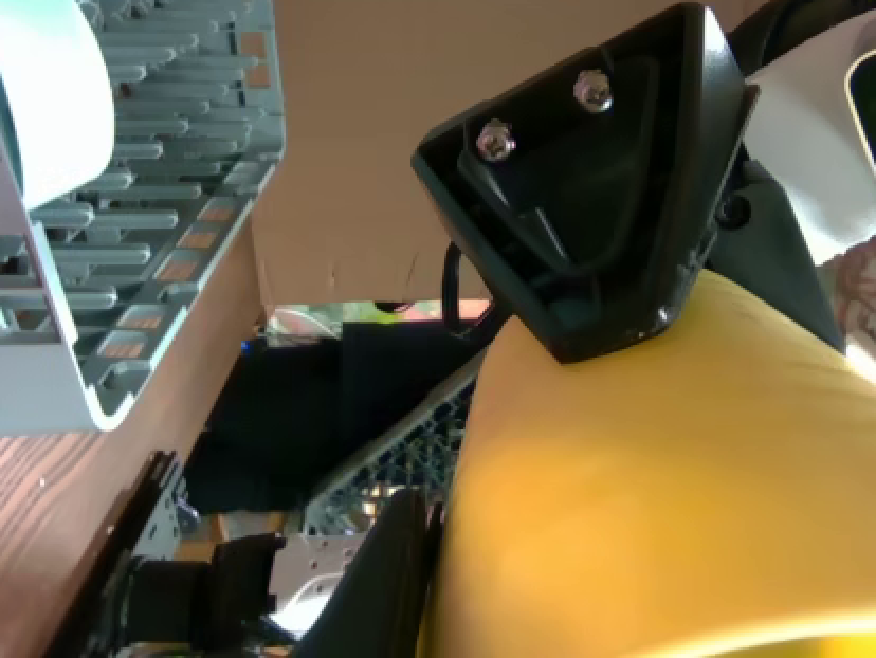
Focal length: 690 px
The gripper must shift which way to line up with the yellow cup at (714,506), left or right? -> right
